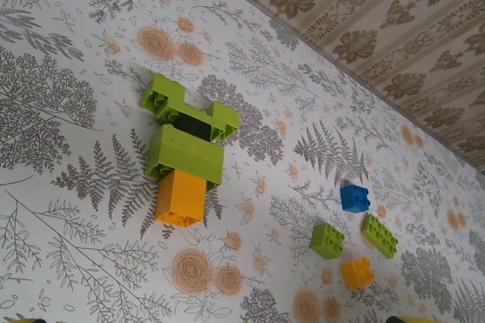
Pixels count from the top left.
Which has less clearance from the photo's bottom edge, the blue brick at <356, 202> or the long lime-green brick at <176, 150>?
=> The blue brick
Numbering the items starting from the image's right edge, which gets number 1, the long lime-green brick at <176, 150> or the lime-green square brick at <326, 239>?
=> The lime-green square brick
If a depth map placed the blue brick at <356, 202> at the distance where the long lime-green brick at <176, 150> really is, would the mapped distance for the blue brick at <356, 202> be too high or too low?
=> Too low
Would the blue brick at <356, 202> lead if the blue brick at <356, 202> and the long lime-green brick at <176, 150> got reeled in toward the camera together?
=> No
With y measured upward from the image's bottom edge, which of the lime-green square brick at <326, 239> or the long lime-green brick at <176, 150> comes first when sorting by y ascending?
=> The lime-green square brick
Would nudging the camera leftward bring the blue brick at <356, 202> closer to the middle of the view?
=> No
